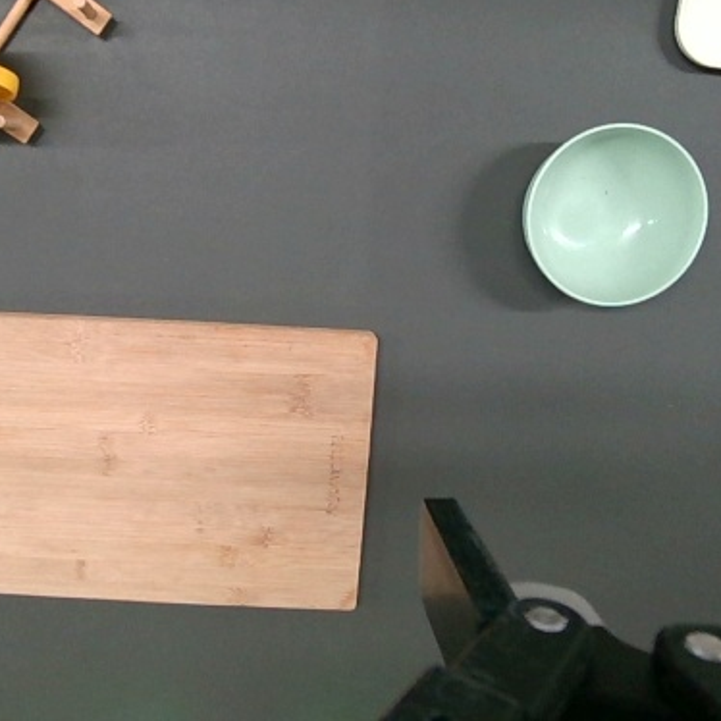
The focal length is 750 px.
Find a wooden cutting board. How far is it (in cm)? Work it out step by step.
Location: (162, 461)
Edge pixels: (157, 599), (171, 322)
Size in pixels = sqrt((171 - 157)^2 + (599 - 322)^2) = 277 px
True size: about 23.8 cm
Depth = focal length * true size / size in pixels = 750 * 23.8 / 277 = 64.4 cm
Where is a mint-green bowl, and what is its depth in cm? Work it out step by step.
Location: (617, 201)
Edge pixels: (550, 280), (683, 148)
Size in pixels = sqrt((683 - 550)^2 + (280 - 148)^2) = 187 px
True size: about 13.5 cm
Depth = focal length * true size / size in pixels = 750 * 13.5 / 187 = 54.1 cm
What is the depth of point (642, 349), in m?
0.616
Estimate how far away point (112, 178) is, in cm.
59.9
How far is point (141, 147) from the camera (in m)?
0.596
